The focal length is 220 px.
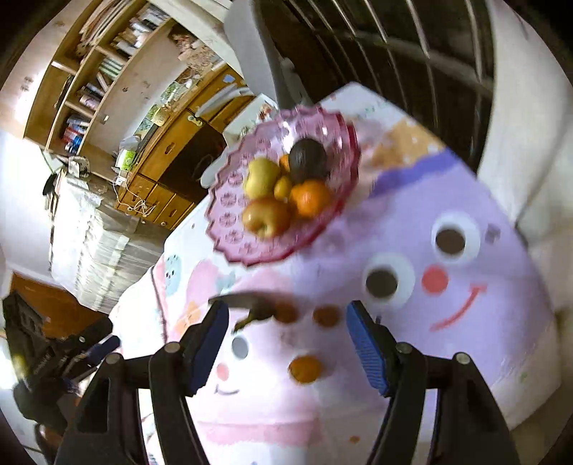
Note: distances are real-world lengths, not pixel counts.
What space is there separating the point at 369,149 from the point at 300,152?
112 mm

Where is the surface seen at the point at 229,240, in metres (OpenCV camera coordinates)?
(-0.092, -0.010, 0.340)

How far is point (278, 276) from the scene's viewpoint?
0.333m

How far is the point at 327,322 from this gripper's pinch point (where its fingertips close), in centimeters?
13.8

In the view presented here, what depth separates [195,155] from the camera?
4.962 feet

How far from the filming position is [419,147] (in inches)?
10.08

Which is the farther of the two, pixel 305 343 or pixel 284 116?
pixel 284 116

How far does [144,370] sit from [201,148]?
5.706 ft

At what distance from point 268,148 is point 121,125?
161.9 centimetres

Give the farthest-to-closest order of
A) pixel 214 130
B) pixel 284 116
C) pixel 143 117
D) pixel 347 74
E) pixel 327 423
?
pixel 143 117 → pixel 214 130 → pixel 347 74 → pixel 284 116 → pixel 327 423

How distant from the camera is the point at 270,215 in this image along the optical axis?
0.281 m

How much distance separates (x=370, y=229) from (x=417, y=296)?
10.6 cm

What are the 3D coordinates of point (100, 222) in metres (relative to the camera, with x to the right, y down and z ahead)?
(-1.313, -0.170, 1.119)

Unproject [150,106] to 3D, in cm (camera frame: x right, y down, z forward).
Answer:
(-100.8, -103.2, 114.0)

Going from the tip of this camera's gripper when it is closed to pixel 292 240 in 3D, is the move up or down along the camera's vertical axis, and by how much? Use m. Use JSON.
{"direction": "up", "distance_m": 0.044}

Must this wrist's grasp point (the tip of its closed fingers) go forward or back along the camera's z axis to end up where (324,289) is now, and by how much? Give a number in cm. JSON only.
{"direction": "forward", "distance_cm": 15.7}

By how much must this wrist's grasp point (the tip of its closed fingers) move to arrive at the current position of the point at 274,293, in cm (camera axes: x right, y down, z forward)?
(-2.1, 3.6, 20.0)

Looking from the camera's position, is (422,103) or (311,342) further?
(422,103)

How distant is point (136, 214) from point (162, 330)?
0.966m

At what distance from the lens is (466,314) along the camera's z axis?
177mm

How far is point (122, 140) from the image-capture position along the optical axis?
1200 mm

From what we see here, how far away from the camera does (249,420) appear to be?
283 millimetres

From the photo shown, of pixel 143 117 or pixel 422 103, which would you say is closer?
pixel 422 103

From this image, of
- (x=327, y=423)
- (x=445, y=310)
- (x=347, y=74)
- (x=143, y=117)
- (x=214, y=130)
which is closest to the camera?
(x=445, y=310)

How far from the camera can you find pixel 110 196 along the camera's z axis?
119.9 centimetres

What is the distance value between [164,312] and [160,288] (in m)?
0.106

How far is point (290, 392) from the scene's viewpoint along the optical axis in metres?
0.265
